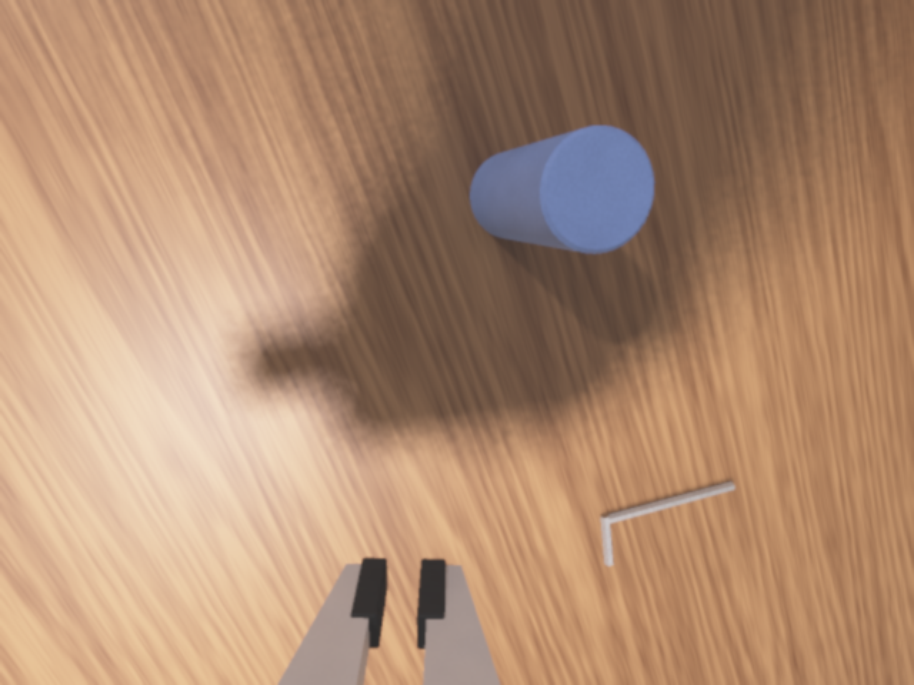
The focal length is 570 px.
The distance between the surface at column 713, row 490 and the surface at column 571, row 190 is 17.3 centimetres.
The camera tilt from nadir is 18 degrees.
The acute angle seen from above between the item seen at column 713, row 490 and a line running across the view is 8 degrees.
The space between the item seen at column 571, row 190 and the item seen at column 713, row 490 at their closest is 12.2 centimetres.
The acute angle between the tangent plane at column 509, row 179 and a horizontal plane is 90 degrees.
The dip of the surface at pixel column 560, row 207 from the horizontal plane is 0 degrees.
